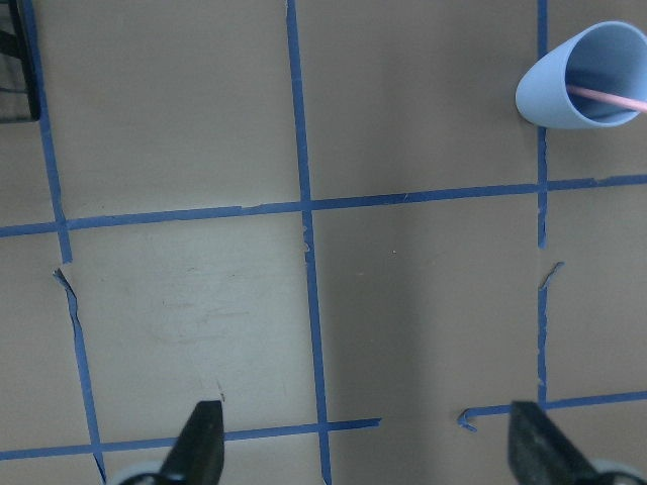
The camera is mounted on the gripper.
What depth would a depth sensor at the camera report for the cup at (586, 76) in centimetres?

Roughly 43.0cm

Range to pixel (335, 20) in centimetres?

Roughly 44.2cm

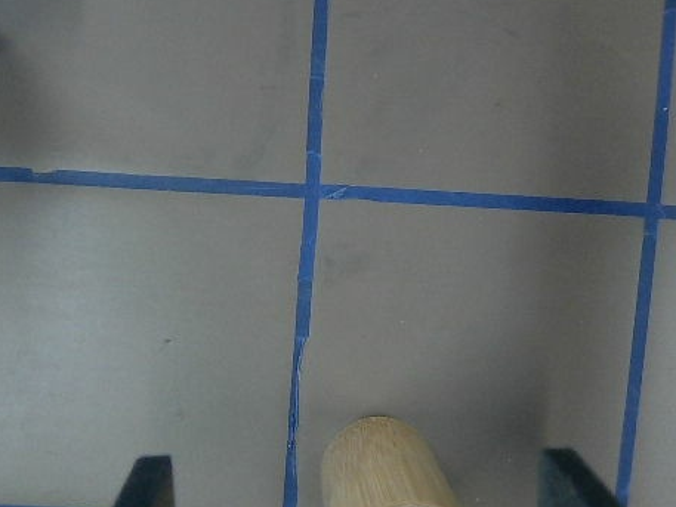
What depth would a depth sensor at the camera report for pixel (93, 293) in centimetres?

Roughly 46.6cm

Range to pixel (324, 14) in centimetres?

Roughly 45.4cm

